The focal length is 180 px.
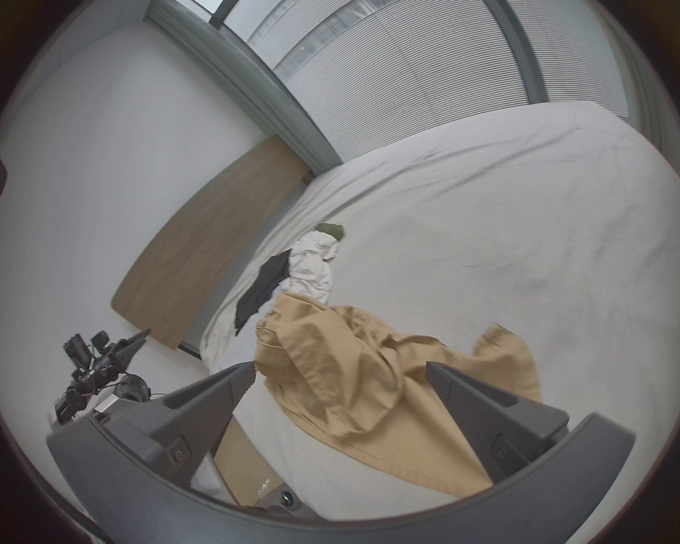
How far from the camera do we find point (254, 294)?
1.934 ft

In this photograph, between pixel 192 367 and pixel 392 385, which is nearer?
pixel 392 385

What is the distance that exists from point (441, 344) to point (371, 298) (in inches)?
6.44

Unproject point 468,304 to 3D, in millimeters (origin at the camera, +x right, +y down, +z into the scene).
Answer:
(191, 46, 235)

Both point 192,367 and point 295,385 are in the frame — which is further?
point 192,367

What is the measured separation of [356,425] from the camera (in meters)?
0.198

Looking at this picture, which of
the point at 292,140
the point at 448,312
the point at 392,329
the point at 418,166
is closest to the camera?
the point at 448,312

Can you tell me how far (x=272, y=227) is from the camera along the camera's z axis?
1158 millimetres

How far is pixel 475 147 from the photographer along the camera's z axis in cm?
43.8

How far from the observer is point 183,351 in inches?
29.25

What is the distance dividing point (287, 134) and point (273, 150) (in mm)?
156

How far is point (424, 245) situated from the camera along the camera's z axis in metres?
0.352

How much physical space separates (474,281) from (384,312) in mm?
160

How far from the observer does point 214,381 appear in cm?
6.1

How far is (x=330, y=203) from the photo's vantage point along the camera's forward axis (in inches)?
31.07

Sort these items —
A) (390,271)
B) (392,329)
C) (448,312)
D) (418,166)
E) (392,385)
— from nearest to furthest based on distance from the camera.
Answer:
1. (392,385)
2. (448,312)
3. (392,329)
4. (390,271)
5. (418,166)

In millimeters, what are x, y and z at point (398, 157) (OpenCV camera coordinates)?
(266, -515, 719)

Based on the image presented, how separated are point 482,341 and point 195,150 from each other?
1468 millimetres

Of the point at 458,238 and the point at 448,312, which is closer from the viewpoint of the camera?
the point at 448,312

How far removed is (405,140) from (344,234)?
751mm

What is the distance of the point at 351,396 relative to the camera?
201 mm

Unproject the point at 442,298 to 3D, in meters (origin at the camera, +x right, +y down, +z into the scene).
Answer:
(0.164, 0.040, 0.268)

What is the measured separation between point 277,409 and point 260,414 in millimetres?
59
